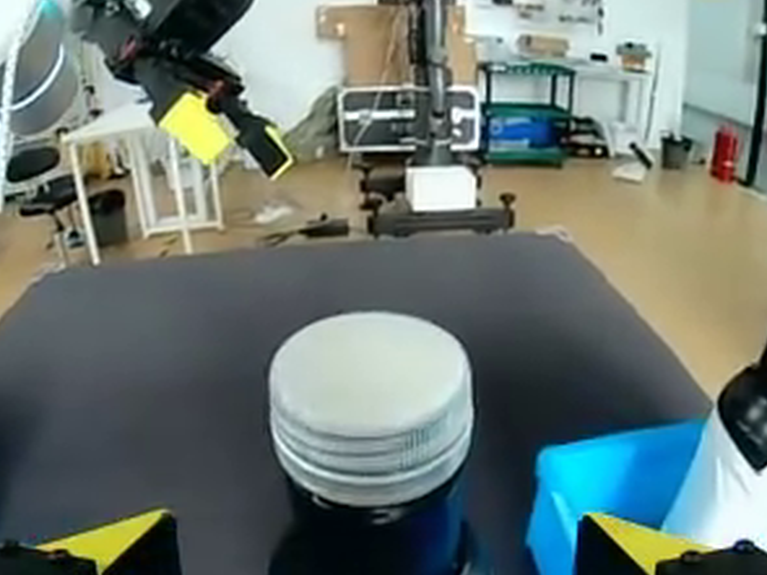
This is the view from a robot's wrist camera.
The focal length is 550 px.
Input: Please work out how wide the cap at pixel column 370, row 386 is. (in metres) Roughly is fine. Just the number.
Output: 0.04
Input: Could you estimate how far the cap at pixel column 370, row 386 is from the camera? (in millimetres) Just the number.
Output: 99
